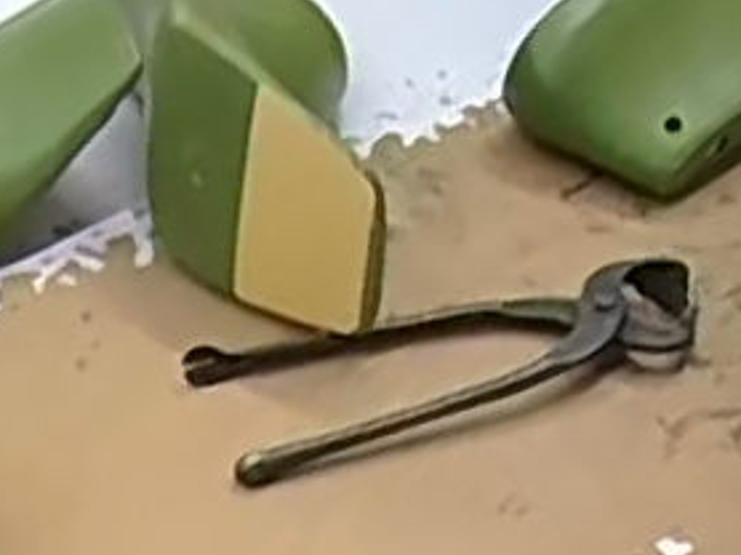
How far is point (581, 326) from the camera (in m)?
0.550
